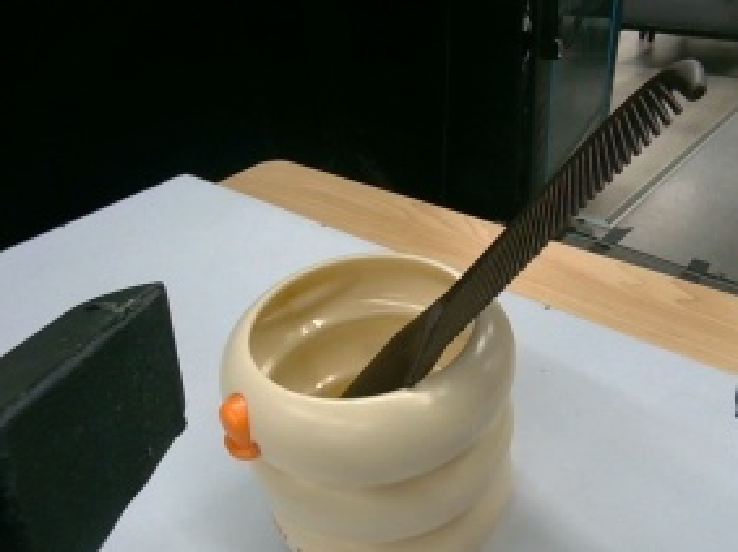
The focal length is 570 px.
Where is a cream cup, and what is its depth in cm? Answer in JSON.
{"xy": [371, 430], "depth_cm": 16.2}
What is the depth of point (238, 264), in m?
0.42
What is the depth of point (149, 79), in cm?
113.2
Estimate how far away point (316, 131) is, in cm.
150.4
